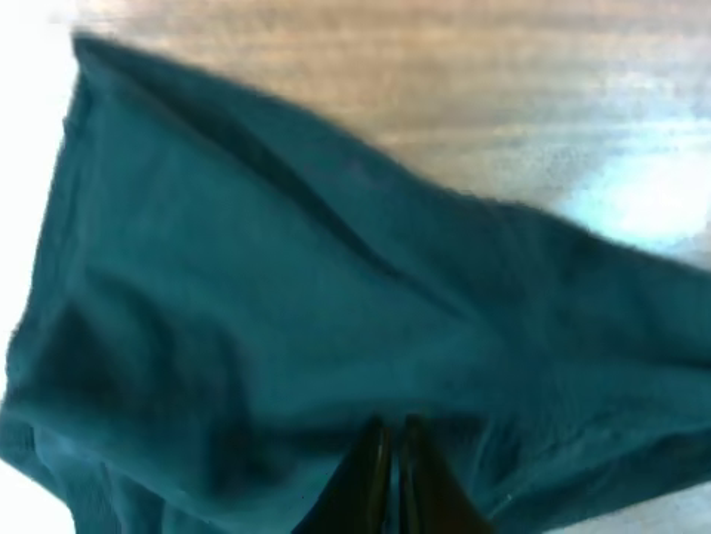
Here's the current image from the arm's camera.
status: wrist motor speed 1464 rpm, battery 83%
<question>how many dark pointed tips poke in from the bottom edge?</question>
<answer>two</answer>
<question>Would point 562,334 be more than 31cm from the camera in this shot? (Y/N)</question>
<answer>N</answer>
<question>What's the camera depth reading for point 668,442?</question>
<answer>18.3cm from the camera.</answer>
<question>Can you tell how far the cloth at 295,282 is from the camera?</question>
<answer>I'd say 14.9cm.</answer>
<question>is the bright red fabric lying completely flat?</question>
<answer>it's dark teal, not red, and it's wrinkled</answer>
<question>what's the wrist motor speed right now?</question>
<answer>1464 rpm</answer>
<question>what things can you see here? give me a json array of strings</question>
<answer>["teal cloth", "wood-grain surface", "dark gripper fingers"]</answer>
